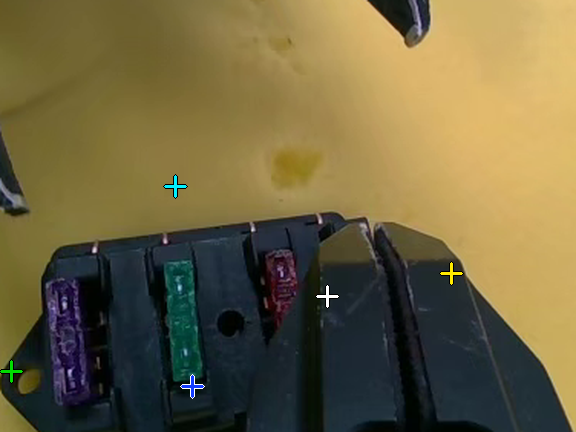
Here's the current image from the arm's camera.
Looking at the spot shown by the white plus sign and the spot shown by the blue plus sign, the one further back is the spot shown by the blue plus sign.
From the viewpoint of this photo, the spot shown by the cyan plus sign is 0.15 meters away.
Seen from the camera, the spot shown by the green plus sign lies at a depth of 0.13 meters.
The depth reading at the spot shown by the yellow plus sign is 0.08 meters.
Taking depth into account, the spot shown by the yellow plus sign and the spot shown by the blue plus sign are 0.06 meters apart.
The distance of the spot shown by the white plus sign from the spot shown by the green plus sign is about 0.08 meters.
